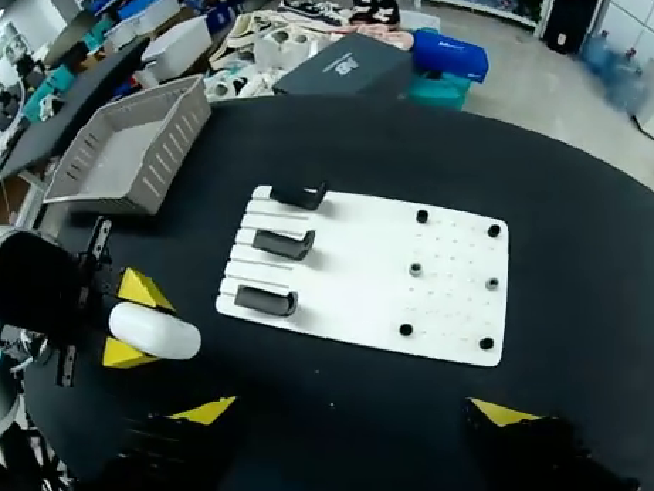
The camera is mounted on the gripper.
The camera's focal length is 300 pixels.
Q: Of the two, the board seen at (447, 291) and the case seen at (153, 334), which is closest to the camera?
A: case
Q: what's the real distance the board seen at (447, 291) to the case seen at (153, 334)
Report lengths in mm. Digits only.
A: 251
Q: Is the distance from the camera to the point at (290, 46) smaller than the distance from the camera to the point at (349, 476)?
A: no
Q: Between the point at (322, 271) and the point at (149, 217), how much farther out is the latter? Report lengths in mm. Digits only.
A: 93
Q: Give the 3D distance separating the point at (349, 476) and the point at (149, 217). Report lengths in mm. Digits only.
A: 428
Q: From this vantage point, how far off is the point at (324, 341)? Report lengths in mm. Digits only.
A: 281
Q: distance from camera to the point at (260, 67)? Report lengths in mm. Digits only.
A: 818
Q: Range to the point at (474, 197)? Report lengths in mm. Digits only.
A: 318
